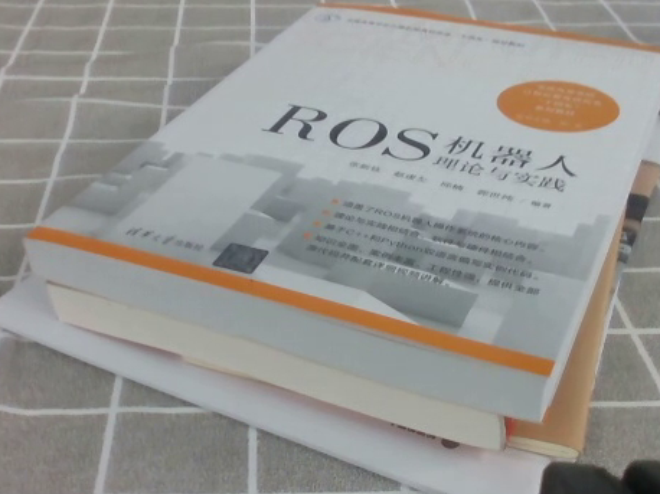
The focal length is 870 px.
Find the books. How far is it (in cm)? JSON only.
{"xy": [369, 231], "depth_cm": 29.6}
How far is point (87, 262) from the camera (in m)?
0.295
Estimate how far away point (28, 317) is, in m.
0.334
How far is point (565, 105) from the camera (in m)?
0.361
